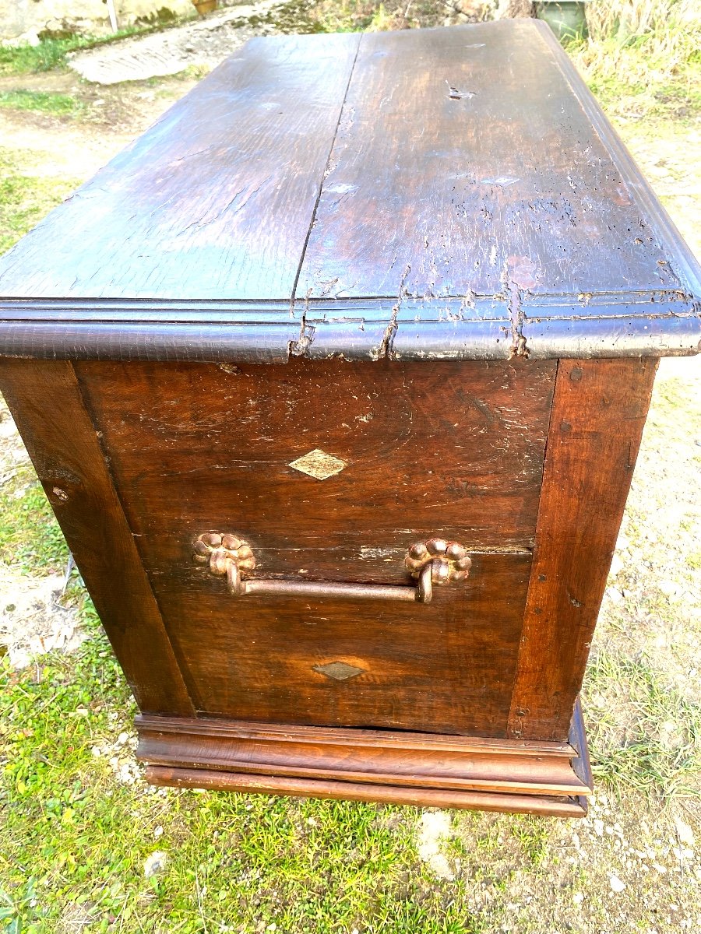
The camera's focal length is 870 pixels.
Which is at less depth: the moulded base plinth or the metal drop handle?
metal drop handle

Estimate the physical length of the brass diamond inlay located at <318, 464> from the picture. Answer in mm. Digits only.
54

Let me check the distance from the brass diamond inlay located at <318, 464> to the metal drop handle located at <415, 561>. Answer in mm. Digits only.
143

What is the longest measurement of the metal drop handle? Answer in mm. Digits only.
274

